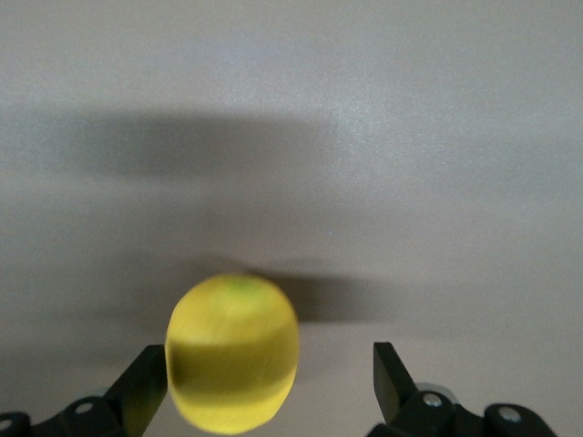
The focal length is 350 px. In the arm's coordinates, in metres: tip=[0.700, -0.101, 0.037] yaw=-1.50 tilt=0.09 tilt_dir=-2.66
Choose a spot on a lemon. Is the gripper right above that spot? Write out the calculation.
Lemon: pixel (231, 348)
Going straight down, the gripper lands at: (270, 348)
Gap right in the picture: about -0.015 m
Gap up in the picture: about 0.015 m
Picture right, in the arm's axes = (cos(yaw), sin(yaw)) = (cos(-1.50), sin(-1.50)) = (0.071, -0.997)
Picture up, in the arm's axes = (-sin(yaw), cos(yaw)) = (0.997, 0.071)
Move = gap right * picture right + gap up * picture up = -0.015 * (0.071, -0.997) + 0.015 * (0.997, 0.071) = (0.014, 0.016) m
Target = tip + move = (0.700, -0.101) + (0.014, 0.016) = (0.714, -0.085) m
Length of the move = sqrt(0.014^2 + 0.016^2) = 0.021 m
Lined up (within 0.02 m)? 0.021 >= 0.02, so no
